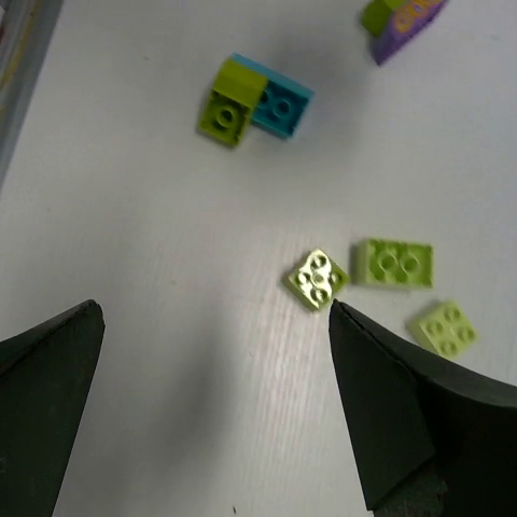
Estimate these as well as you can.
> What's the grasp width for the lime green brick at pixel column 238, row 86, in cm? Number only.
3.2
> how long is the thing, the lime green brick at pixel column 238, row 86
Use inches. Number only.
2.0
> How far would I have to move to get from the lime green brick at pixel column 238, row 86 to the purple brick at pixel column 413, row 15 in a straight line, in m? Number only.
0.146
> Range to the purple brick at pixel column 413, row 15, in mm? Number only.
307
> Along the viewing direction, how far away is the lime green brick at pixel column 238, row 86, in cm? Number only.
28.0
